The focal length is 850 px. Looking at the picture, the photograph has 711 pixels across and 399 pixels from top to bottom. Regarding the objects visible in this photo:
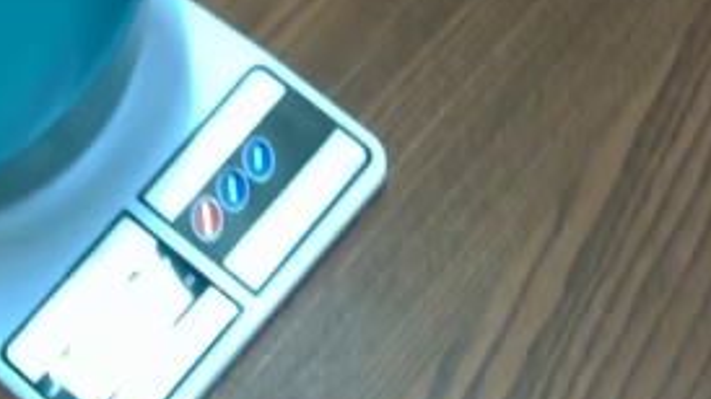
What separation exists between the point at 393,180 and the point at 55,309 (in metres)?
0.132

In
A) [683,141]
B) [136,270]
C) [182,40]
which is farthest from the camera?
[683,141]

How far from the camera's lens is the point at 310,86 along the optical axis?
0.315 m

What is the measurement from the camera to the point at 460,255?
314 millimetres

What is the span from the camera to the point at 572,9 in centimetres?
35.3

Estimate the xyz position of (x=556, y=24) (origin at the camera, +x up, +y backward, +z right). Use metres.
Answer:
(0.066, -0.350, 0.074)

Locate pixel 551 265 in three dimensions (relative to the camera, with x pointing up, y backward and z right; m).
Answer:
(-0.024, -0.315, 0.067)

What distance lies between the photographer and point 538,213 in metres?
0.322

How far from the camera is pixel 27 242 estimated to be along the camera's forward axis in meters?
0.282

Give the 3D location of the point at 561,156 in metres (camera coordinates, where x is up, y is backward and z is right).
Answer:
(0.015, -0.330, 0.073)

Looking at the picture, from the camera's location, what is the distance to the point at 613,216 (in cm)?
32.3

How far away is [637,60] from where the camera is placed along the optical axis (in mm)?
346

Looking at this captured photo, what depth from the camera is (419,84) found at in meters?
0.338

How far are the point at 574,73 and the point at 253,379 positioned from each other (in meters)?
0.167

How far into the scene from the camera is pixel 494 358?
30.2cm

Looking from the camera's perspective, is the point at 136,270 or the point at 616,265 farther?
the point at 616,265

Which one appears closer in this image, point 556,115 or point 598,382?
point 598,382

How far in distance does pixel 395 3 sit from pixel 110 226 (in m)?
0.146

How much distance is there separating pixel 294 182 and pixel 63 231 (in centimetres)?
8.3

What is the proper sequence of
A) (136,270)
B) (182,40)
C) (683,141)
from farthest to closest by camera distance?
(683,141) → (182,40) → (136,270)

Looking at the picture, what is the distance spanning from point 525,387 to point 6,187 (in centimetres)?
18.4

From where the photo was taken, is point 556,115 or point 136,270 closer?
point 136,270

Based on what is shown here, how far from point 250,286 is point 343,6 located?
0.125 metres
